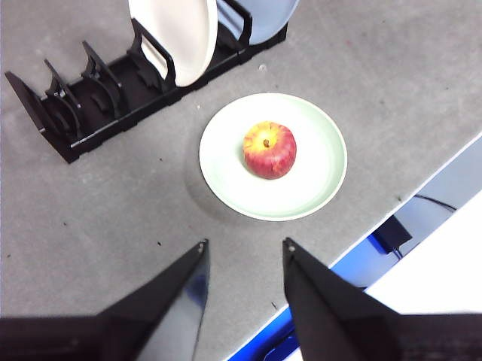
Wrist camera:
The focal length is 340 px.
> how far left or right do the fingers have to go to be in line with the plate near (297,195)
Reply in plain English.
I'd say 6.6 cm right.
> How far forward along the gripper's axis does the rack near (80,113) sit relative to the gripper's fingertips? Reply in plain English.
Still 33.6 cm.
> I need the distance from the fingertips to the apple near (268,143). Reply in plain English.
That's about 31.0 cm.
> Estimate the camera's range to the plate near (297,195). Reply in plain English.
Around 45.6 cm.
> Find the left/right offset of the rack near (80,113) relative to the tips of the gripper. Reply in plain English.
Around 21.2 cm left.
